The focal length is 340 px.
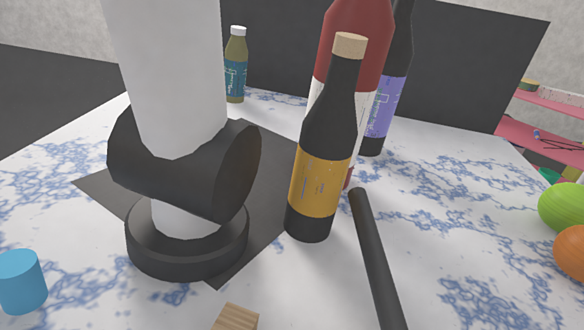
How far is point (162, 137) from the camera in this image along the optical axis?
0.260 metres

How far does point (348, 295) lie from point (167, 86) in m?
0.263

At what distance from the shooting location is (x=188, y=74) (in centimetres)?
22.9

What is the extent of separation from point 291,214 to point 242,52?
42.2 centimetres

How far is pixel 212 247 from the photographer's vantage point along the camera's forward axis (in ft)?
1.069

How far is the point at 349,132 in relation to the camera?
0.336 metres

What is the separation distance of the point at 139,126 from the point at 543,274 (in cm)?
48.9

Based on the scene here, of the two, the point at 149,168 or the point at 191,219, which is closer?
the point at 149,168

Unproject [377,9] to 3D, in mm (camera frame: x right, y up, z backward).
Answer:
(97, 176, -383)

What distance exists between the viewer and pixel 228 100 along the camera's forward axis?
0.735 meters

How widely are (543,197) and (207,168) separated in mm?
503

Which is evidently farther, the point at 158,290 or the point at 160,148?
the point at 158,290

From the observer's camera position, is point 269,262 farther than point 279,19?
No

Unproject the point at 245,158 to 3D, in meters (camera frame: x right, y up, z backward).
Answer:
(-0.043, 0.006, -0.314)

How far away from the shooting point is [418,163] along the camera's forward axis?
63.2cm

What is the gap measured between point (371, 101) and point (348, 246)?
19.0 cm

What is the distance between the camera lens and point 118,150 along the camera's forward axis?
28.8 centimetres

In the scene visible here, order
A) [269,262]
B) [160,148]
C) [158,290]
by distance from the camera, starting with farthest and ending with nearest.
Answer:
[269,262] > [158,290] > [160,148]

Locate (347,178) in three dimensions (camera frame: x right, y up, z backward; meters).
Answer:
(0.082, -0.020, -0.504)

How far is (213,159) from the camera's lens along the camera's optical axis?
0.269 meters

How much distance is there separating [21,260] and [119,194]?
0.515 ft

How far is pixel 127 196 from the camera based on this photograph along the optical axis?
1.381 ft

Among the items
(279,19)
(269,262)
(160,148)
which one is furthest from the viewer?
(279,19)
